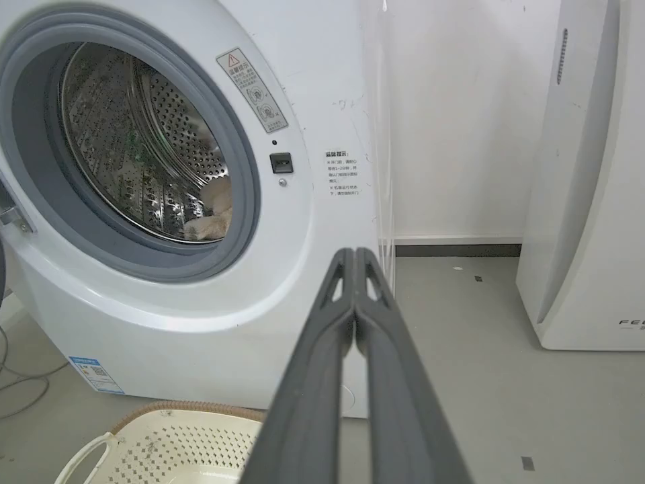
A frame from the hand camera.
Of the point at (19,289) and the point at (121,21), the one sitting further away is the point at (19,289).
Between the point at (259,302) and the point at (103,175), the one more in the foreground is the point at (259,302).
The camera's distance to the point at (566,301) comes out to 54 centimetres.
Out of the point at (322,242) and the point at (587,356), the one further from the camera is the point at (587,356).
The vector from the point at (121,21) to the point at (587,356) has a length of 89 centimetres.
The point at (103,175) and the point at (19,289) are 23 centimetres apart.
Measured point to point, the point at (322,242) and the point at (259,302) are 16 centimetres apart.
